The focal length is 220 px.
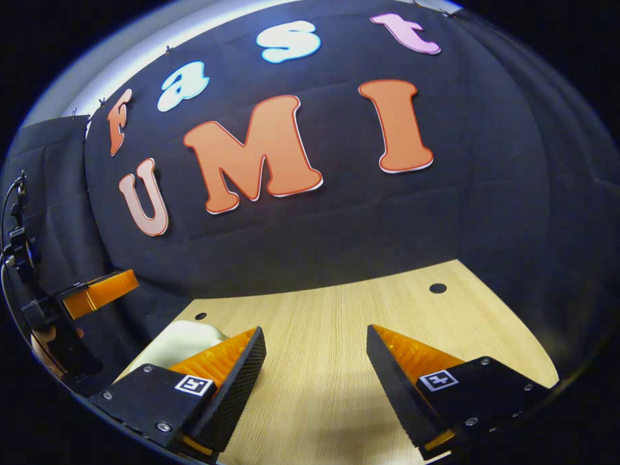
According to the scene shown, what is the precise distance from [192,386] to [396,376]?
0.098 metres

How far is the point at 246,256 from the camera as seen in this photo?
0.694m

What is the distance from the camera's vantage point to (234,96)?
48.2 centimetres

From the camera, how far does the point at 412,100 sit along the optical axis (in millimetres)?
453

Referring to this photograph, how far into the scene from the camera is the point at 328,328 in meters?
0.526

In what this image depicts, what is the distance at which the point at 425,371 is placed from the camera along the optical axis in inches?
3.04

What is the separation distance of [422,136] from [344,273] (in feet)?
1.754

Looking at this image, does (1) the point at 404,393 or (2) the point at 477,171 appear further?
(2) the point at 477,171

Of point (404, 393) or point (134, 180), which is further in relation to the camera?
point (134, 180)

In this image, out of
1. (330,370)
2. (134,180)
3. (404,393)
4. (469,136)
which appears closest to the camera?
(404,393)

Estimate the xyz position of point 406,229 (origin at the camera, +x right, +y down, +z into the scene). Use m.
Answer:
(0.287, -0.012, 0.610)

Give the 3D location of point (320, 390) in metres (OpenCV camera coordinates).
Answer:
(0.023, 0.358, 0.330)

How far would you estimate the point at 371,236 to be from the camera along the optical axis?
2.058 feet

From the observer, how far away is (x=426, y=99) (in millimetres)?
445

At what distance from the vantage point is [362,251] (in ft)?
2.132

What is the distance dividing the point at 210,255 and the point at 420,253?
0.707 metres

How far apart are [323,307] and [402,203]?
1.366ft

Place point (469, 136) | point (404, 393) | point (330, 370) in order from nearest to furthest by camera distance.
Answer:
point (404, 393), point (330, 370), point (469, 136)

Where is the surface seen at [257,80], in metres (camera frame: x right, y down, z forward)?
(-0.143, -0.488, 0.458)

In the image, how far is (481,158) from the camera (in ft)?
1.606

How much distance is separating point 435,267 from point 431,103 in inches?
23.26

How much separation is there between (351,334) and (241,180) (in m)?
0.549

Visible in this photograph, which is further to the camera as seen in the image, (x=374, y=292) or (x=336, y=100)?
(x=374, y=292)
